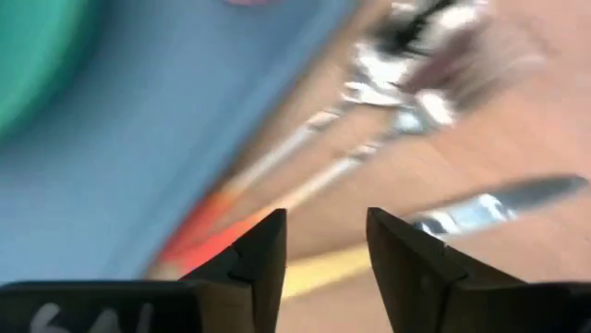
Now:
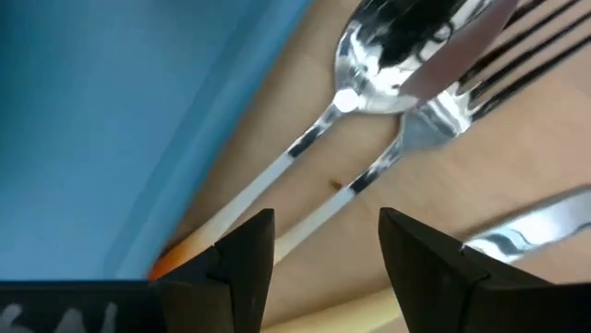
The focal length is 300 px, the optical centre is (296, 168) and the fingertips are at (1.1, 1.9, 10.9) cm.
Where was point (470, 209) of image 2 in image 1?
[442, 186]
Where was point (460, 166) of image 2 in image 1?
[439, 151]
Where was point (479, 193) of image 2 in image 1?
[450, 174]
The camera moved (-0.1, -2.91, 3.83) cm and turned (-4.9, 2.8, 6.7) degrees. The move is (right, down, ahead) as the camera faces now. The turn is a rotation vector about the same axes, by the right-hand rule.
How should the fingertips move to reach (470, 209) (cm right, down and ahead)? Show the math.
In image 1: (442, 186)
Lens distortion: small
Without the rotation = (442, 186) rotated by (4.9, -2.8, -6.7) degrees = (424, 144)
Shift in y = 144 - 209 = -65 px
Pixels from centre = 144 - 168 = -24 px
Depth = (focal length · move down - pixels from centre · move ahead) / shift = (300 · (-2.91) - (-24) · 3.83) / (-65) = (-873 - (-91.92)) / (-65) = -781.08 / (-65) = 12.0 cm
Right of the camera = (x - centre x) · depth / focal length = (470 - 296) · 12.0 / 300 = 7.0 cm
Down from the camera = (y - centre y) · depth / focal length = (209 - 168) · 12.0 / 300 = 1.6 cm
Offset = (right, down, depth) - fingertips = (7.0, 1.6, 12.0) - (1.1, 1.9, 10.9) = (5.9, -0.3, 1.1) cm
Between the fingers? no
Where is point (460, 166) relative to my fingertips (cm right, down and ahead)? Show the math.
In image 1: (439, 151)
Lens distortion: small
Without the rotation = (439, 151) rotated by (4.9, -2.8, -6.7) degrees = (418, 110)
Shift in y = 110 - 166 = -56 px
Pixels from centre = 110 - 168 = -58 px
Depth = (focal length · move down - pixels from centre · move ahead) / shift = (300 · (-2.91) - (-58) · 3.83) / (-56) = (-873 - (-222.14)) / (-56) = -650.86 / (-56) = 11.6 cm
Right of the camera = (x - centre x) · depth / focal length = (460 - 296) · 11.6 / 300 = 6.3 cm
Down from the camera = (y - centre y) · depth / focal length = (166 - 168) · 11.6 / 300 = -0.1 cm
Offset = (right, down, depth) - fingertips = (6.3, -0.1, 11.6) - (1.1, 1.9, 10.9) = (5.2, -2.0, 0.7) cm
Between the fingers? no
